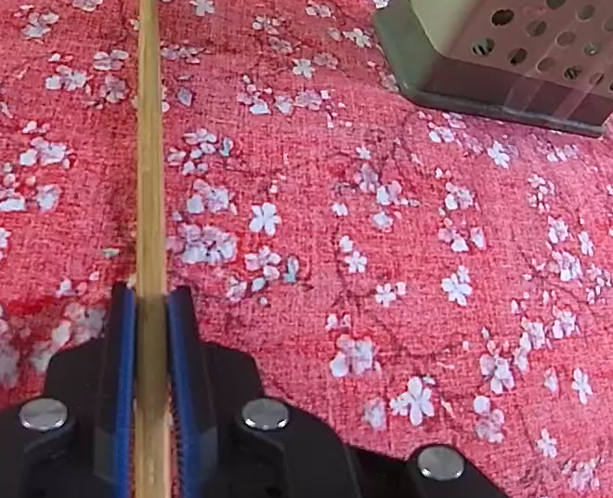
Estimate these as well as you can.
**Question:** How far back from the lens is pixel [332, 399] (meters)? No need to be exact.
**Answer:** approx. 0.13 m

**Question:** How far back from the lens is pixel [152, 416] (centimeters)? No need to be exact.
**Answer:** approx. 10 cm

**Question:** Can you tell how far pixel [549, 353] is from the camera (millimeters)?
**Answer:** approx. 165 mm

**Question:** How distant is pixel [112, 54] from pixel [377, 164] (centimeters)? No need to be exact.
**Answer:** approx. 9 cm

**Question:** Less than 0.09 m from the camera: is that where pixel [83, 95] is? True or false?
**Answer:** false

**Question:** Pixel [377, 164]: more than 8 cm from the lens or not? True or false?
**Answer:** true

